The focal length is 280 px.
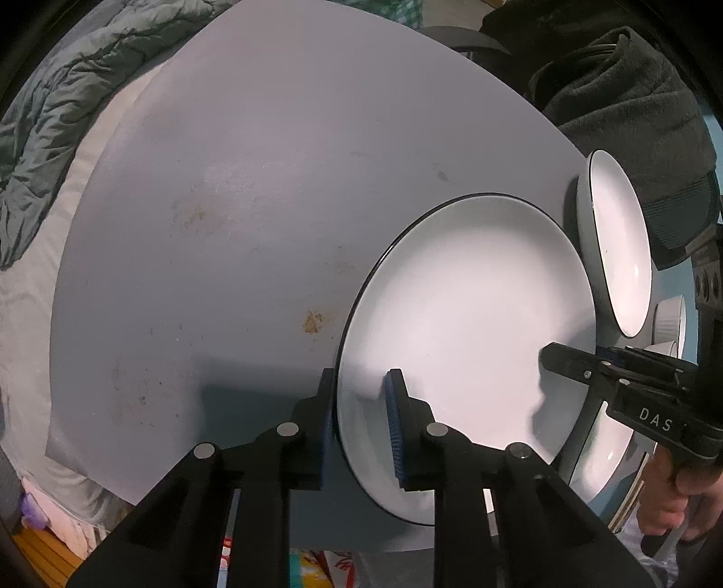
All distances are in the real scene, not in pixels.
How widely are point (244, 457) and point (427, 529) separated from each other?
6.08 inches

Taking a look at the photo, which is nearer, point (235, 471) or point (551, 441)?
point (235, 471)

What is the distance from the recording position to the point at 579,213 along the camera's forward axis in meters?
0.156

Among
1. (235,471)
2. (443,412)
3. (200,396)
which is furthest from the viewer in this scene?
(443,412)

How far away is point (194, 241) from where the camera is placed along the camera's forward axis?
103 millimetres

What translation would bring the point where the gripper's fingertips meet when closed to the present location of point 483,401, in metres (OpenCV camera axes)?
(0.071, 0.020, 0.010)

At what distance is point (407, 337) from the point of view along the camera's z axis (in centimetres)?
12.3

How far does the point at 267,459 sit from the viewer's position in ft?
0.206

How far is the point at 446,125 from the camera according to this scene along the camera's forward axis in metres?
0.137

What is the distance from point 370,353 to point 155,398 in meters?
0.104

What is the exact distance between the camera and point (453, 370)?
0.133 meters

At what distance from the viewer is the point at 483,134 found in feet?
0.476

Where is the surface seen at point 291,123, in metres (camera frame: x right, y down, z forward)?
(-0.034, -0.089, 0.113)

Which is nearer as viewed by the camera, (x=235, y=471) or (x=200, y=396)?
(x=235, y=471)

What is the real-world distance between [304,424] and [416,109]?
0.554 feet

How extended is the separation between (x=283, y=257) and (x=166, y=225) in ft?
0.190

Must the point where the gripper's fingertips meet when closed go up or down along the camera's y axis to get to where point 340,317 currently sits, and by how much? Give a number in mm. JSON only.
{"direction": "up", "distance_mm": 29}

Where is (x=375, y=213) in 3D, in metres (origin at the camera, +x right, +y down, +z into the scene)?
(0.007, -0.043, 0.126)

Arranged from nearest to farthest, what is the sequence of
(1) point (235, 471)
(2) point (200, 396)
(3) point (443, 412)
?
1. (1) point (235, 471)
2. (2) point (200, 396)
3. (3) point (443, 412)

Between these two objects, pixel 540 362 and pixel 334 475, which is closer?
pixel 334 475

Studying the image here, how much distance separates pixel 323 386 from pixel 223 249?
0.232ft

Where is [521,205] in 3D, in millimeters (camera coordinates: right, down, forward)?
(81, -50, 115)

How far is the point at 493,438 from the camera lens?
14.2cm

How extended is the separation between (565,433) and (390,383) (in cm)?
13.5

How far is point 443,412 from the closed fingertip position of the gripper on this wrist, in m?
0.049

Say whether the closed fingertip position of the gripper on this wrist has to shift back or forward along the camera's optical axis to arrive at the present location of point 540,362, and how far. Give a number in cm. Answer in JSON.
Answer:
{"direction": "forward", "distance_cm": 2.0}

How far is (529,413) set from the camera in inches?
5.78
